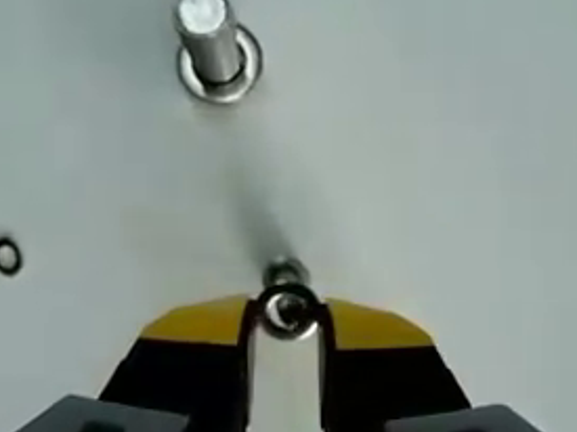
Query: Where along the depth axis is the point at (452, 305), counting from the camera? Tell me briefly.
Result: That's 19.9 cm.
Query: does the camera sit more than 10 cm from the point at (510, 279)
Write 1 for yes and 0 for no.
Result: 1
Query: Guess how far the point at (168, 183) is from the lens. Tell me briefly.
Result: It's roughly 19.0 cm from the lens.
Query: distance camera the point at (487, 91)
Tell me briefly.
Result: It's 19.6 cm away.
